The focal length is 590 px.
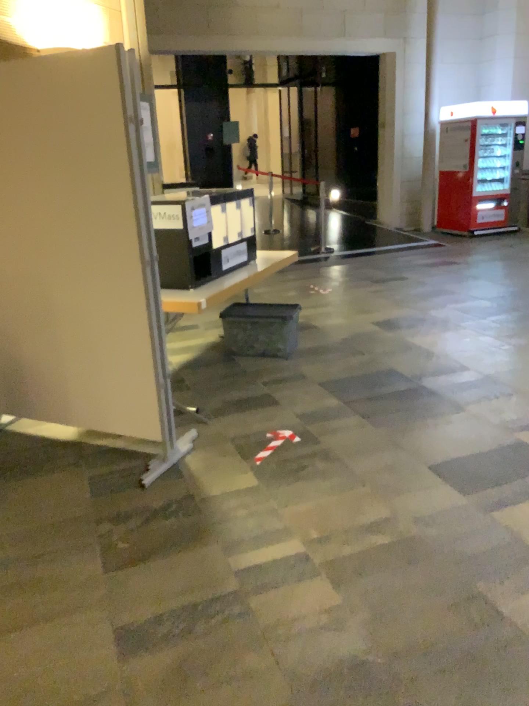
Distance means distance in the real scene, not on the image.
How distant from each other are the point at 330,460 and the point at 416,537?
709 millimetres

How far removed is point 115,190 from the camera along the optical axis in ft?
8.64

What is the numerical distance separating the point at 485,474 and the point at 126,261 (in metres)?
1.95

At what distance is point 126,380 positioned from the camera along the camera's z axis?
116 inches

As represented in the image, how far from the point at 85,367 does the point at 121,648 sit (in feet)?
4.94

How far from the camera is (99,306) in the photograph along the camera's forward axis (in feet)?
9.41

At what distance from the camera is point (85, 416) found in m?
3.16

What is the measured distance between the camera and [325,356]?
4.44 m

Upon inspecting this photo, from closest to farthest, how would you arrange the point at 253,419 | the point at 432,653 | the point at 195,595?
the point at 432,653 → the point at 195,595 → the point at 253,419

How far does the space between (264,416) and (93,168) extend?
1.69m

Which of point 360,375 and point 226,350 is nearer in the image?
point 360,375

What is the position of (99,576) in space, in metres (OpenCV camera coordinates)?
(-0.62, 0.87, 2.22)

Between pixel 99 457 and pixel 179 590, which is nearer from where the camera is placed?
pixel 179 590

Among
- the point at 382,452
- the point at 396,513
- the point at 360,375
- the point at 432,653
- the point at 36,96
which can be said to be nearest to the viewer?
the point at 432,653

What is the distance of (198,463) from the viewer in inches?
119

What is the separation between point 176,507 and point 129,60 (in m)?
1.95

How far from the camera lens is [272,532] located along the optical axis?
243 centimetres

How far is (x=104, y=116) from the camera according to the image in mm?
2537

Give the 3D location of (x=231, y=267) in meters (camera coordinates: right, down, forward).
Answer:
(-0.21, -0.52, 3.95)

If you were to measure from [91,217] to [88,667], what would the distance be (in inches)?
72.7

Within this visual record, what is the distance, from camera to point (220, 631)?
6.34ft

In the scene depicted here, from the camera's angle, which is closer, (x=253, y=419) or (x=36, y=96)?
(x=36, y=96)

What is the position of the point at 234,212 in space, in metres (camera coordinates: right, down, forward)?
(-0.20, -0.91, 4.05)
